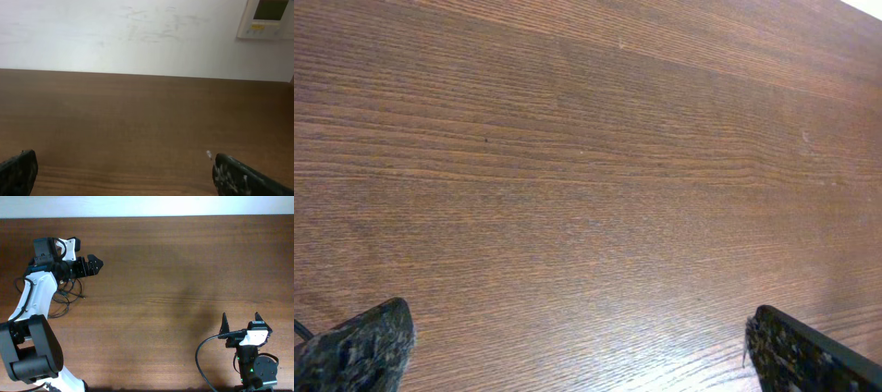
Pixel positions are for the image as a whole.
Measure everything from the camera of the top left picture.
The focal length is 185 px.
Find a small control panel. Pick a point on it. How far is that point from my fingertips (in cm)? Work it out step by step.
Where the fingertips would meet: at (126, 160), depth ~ 9.5 cm
Small control panel: at (270, 14), depth ~ 54.8 cm
Forward = object depth - fingertip depth = 54.8 - 9.5 = 45.3 cm
Right of the fingertips ~ 43.3 cm
Down from the fingertips ~ -27.1 cm
Total distance = sqrt(forward**2 + right**2 + down**2) = sqrt(45.3**2 + 43.3**2 + (-27.1)**2) = 68.3 cm
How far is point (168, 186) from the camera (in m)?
0.268
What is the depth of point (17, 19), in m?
0.552
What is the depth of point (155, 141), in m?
0.348
